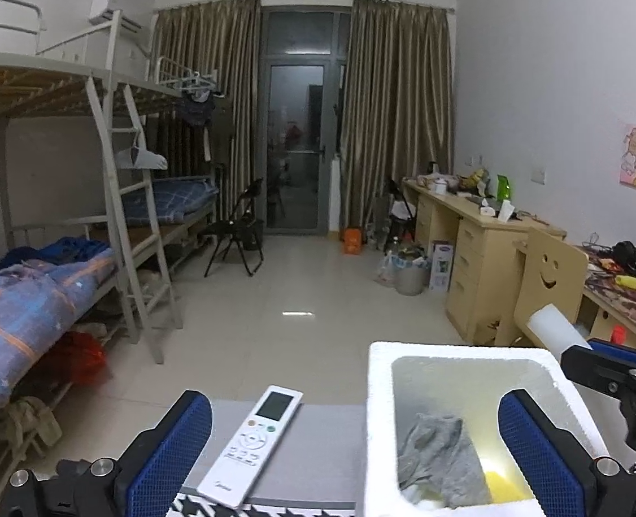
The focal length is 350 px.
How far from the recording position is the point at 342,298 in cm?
244.0

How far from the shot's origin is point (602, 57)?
112.9cm

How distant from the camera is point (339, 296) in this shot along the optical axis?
97.78 inches

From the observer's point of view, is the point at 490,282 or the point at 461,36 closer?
the point at 490,282

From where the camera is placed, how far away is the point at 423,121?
340.2cm

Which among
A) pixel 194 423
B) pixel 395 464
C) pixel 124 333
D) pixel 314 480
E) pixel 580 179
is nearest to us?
pixel 194 423

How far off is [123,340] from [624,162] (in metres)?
2.873

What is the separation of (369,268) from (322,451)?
8.906 feet

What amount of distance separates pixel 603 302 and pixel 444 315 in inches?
58.67

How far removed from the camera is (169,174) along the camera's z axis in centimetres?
354.4

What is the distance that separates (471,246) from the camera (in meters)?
1.803

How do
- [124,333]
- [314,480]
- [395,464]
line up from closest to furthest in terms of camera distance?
[395,464]
[314,480]
[124,333]

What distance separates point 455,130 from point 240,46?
2444mm

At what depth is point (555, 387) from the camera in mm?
219

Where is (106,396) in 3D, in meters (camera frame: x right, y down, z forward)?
(-1.048, 0.628, 1.365)

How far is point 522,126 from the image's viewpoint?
2063 millimetres

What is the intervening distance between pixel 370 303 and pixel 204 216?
6.536 feet

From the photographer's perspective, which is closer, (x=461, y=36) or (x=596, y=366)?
(x=596, y=366)

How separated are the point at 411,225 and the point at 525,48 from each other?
1835 millimetres

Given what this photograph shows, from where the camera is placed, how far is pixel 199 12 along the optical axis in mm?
2989

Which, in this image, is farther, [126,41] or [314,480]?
[126,41]

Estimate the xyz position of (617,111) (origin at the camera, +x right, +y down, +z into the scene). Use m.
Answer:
(1.428, -0.787, 1.118)

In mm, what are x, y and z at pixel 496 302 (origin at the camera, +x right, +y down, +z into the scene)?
(976, 227, 1725)
